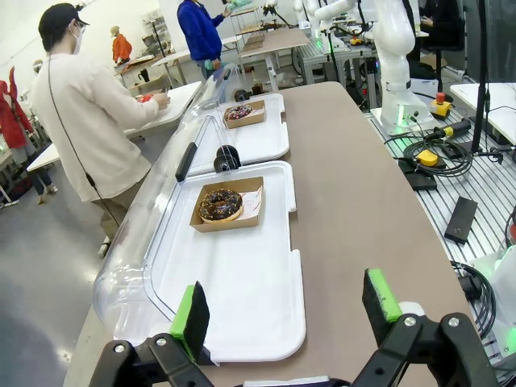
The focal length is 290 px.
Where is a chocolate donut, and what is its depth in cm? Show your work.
Position in the image: (221, 205)
Edges: (199, 207), (242, 204)
Size in pixels = √((242 - 199)² + (207 - 204)²) = 43 px
True size ≈ 9.0 cm
Distance = focal length · true size / size in pixels = 290 · 9.0 / 43 = 60.7 cm
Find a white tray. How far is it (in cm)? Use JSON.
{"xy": [246, 269], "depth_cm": 48.3}
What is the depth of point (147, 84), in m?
4.016
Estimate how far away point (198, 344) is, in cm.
11.0
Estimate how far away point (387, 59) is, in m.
0.875
